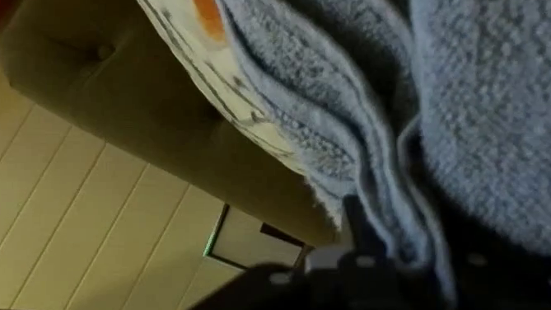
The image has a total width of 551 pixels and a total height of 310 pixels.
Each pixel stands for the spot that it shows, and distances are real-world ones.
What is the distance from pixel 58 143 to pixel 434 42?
43.33 inches

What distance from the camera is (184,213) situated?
110.2 centimetres

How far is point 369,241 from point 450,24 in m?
0.05

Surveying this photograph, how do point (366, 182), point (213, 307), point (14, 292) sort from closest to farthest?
point (213, 307), point (366, 182), point (14, 292)

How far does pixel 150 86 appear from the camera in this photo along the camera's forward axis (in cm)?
75.2

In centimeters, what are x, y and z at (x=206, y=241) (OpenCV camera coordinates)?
(-12.5, 15.7, 109.3)

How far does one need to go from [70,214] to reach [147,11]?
67.8 cm

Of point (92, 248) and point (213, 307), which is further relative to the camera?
point (92, 248)

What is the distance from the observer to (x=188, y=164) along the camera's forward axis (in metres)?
0.76

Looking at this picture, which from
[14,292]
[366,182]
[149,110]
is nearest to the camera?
[366,182]

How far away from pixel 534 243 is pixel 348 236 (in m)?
0.04

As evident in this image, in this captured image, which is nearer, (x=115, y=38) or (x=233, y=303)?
(x=233, y=303)

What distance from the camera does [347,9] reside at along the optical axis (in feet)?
0.48

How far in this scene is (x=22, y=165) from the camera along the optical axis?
3.677 feet

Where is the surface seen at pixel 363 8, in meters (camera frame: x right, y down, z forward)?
(0.021, -0.035, 0.143)

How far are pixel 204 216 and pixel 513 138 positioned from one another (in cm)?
100.7

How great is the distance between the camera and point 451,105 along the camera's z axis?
0.12 m

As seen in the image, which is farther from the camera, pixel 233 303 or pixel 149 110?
pixel 149 110

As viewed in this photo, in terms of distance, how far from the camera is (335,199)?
0.17 meters

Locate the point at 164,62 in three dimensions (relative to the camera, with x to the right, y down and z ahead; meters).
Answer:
(-0.139, -0.116, 0.755)

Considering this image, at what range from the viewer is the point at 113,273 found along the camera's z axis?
3.553 ft

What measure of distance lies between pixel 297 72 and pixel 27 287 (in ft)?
3.45

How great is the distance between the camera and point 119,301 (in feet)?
3.52
